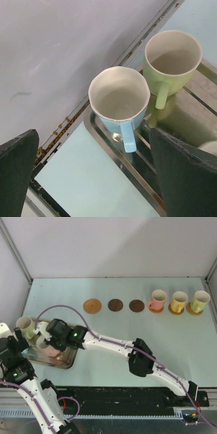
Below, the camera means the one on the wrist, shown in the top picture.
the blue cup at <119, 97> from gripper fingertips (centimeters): 21.4
